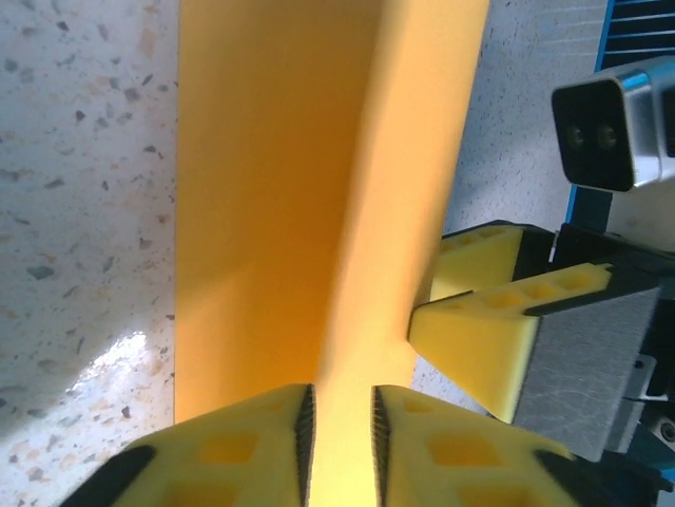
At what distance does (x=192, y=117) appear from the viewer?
95 millimetres

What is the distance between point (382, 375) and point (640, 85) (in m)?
0.13

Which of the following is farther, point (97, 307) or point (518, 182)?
point (518, 182)

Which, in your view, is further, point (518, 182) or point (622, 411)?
point (518, 182)

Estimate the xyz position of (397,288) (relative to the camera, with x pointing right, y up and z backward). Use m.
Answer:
(0.018, -0.011, -0.126)

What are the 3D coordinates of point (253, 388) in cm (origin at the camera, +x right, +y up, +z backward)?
(-2.3, -3.7, -11.2)

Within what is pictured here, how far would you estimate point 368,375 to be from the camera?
0.12 metres

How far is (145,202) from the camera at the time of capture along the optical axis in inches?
3.71

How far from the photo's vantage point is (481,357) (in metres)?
0.12

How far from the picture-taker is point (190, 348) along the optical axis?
0.359ft

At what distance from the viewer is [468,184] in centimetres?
24.6

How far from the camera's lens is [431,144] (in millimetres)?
117

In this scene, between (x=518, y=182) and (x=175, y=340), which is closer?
(x=175, y=340)

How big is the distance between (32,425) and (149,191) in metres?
0.06

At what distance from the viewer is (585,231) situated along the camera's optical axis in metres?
0.17

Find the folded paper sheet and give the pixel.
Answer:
(306,190)

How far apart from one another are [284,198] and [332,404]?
0.191 ft
